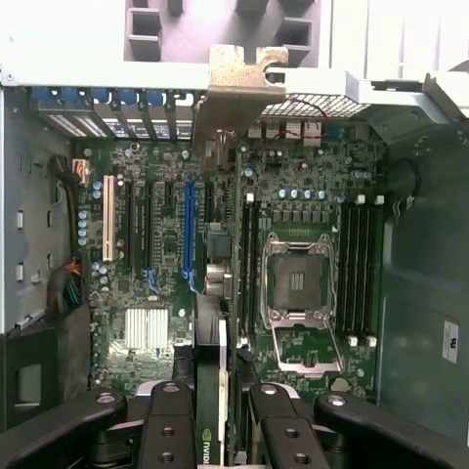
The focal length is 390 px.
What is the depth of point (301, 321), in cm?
40.0
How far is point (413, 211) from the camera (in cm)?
35.7
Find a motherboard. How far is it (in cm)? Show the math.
Position in the image: (166, 217)
Endpoints: (83, 271), (380, 259)
Span in the image = √((380 - 83)² + (271 - 259)²) = 297 px
Actual span ≈ 31.1 cm
Distance from the camera = focal length · actual span / span in the image = 390 · 31.1 / 297 = 40.8 cm
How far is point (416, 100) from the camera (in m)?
0.267
